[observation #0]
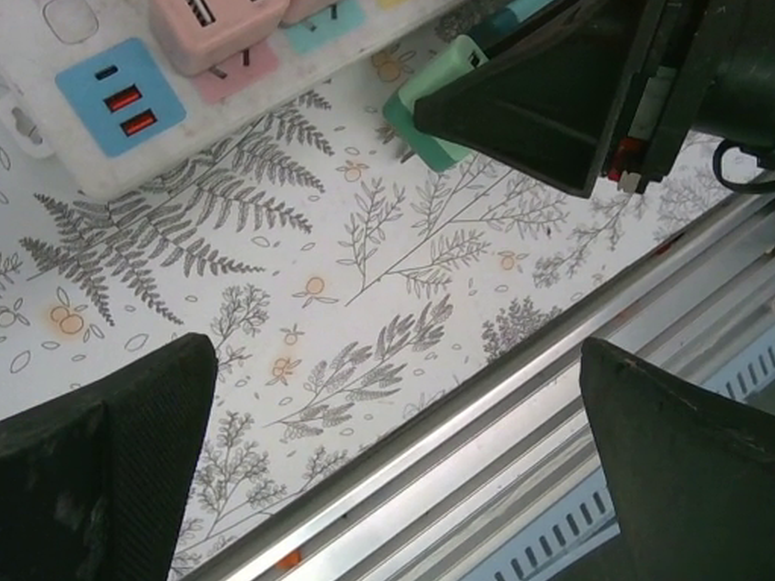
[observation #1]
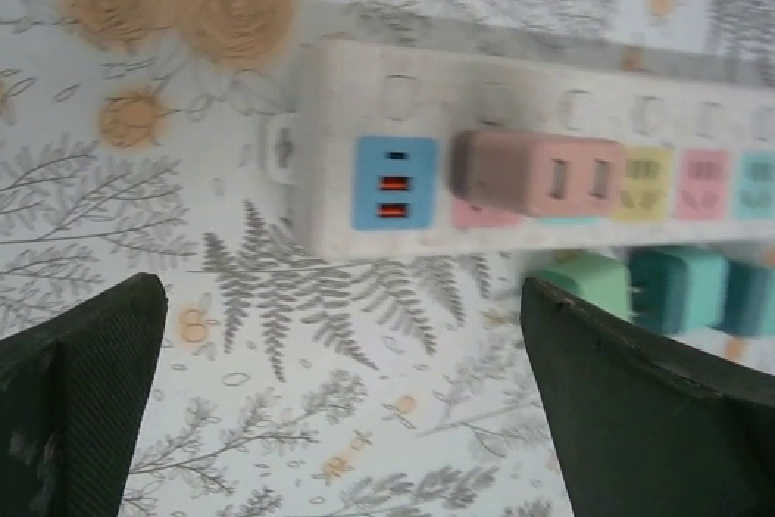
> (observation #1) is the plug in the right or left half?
right
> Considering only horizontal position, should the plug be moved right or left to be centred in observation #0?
right
